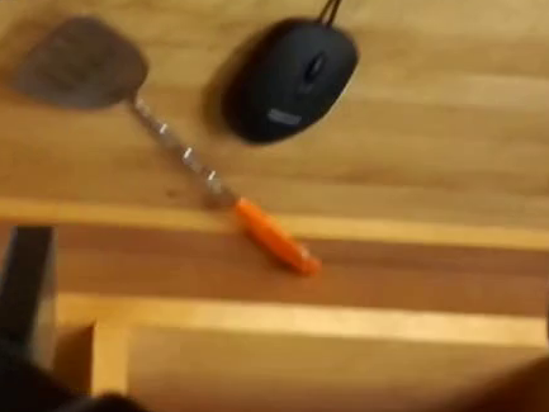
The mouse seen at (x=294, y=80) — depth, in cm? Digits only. 55.2
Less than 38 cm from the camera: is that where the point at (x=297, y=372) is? No.
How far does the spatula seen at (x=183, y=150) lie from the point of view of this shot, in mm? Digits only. 617
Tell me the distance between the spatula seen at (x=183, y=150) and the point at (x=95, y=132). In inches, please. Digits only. 2.4
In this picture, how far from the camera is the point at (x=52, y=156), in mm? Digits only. 611
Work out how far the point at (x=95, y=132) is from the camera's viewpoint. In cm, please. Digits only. 59.4
